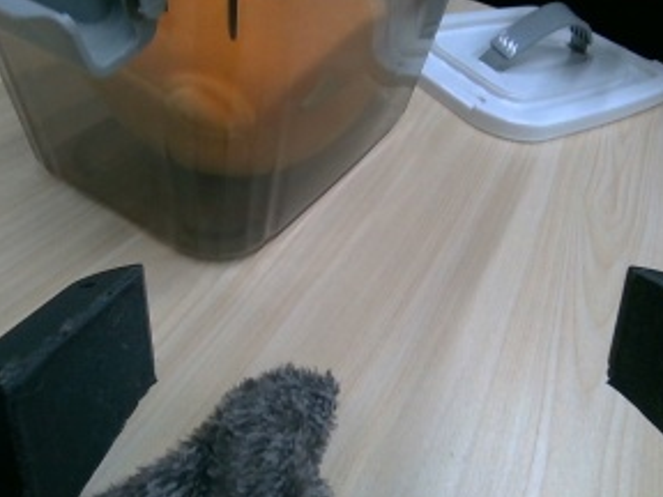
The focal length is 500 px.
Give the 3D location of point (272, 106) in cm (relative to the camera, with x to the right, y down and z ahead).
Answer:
(-2.0, -4.8, 17.1)

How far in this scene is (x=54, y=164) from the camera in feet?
0.733

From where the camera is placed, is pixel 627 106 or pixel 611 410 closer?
pixel 611 410

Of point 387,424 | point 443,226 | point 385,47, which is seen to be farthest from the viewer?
point 443,226

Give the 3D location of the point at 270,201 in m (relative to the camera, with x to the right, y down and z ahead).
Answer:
(-0.025, -0.019, 0.207)

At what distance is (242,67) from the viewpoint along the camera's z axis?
0.148 metres

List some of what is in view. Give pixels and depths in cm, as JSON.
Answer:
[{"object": "container", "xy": [194, 113], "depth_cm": 16.2}, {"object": "lid", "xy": [551, 72], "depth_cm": 39.0}]

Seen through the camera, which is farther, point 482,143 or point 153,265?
point 482,143

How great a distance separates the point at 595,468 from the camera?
0.175 metres

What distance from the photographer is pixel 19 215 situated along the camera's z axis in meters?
0.217

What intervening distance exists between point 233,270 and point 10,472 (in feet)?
0.510

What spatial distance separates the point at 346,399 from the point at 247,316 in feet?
0.167

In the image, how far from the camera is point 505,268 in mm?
242

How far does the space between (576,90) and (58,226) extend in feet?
1.171

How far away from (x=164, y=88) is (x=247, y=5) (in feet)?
0.138

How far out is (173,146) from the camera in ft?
0.576

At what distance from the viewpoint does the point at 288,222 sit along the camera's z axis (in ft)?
0.777

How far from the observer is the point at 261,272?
0.216 metres
